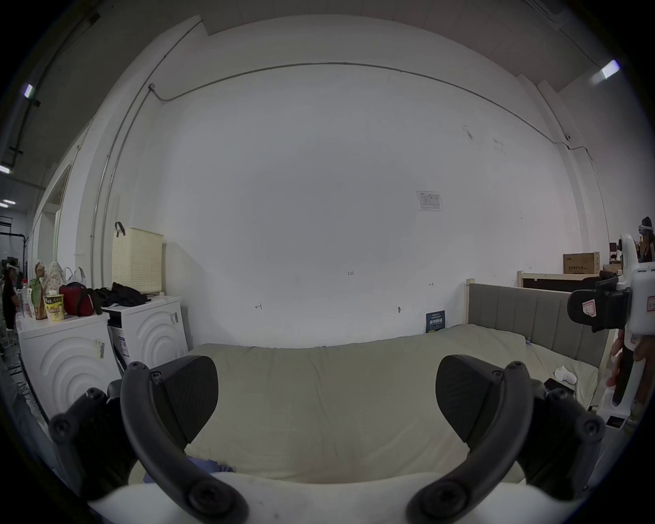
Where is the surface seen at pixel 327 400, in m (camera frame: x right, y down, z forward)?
(-0.001, 0.521, 0.614)

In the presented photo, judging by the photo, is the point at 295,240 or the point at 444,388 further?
the point at 295,240

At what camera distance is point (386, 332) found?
1279 mm

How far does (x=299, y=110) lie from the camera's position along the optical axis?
1331 mm

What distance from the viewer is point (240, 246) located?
127.3 centimetres

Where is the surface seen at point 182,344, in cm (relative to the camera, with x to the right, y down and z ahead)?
(-103.7, 57.8, 104.6)

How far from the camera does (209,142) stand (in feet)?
4.232

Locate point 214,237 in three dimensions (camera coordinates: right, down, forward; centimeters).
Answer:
(-83.3, -18.6, 126.9)

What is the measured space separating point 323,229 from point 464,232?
115.2 cm

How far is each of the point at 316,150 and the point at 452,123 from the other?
4.863 ft

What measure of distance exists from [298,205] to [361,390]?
1155 millimetres

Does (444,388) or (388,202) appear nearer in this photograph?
(444,388)

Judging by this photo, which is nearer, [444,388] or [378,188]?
[444,388]

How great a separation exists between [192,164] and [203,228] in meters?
0.632

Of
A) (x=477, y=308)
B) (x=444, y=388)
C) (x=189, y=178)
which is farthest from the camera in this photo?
(x=189, y=178)

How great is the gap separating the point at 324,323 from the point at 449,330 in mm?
902

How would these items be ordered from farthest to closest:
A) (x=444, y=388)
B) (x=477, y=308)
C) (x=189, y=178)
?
(x=189, y=178), (x=477, y=308), (x=444, y=388)

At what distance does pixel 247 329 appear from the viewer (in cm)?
124.7

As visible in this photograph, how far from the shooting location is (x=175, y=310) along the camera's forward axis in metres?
1.047

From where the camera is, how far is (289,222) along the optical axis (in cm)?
128.9

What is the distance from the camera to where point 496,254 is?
1326mm

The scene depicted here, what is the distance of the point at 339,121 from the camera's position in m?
1.337

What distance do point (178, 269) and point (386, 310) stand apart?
1.621 metres
